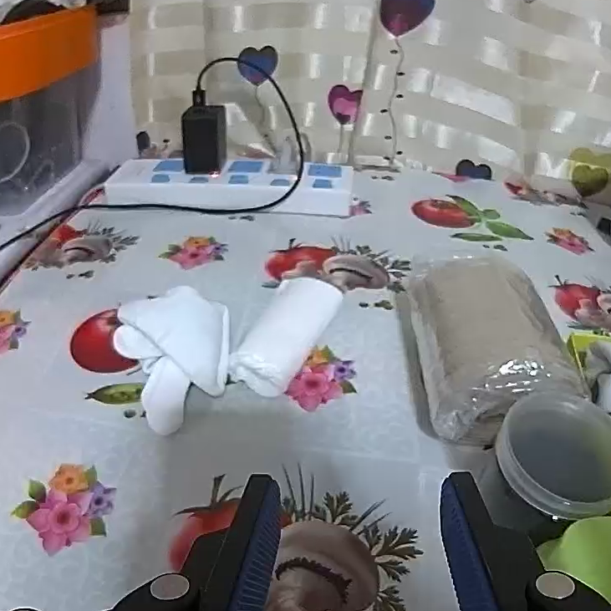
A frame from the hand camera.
A robot must reject the incorrect claim about distance to the camera. Which does it reject: the white cloth roll is nearer or the white power strip is nearer? -> The white power strip is nearer.
Reading the photo as a north-up map, which of the white power strip or the white cloth roll would you reach first when walking in from its northern edge? -> The white power strip.
Cropping away the upper part of the picture bit by bit, which of the white power strip or the white cloth roll is the last to remain? -> The white cloth roll.
